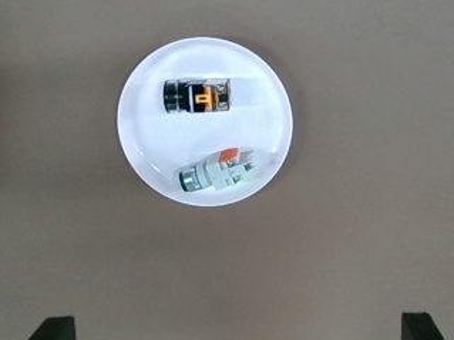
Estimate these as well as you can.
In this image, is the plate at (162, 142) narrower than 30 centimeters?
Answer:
Yes
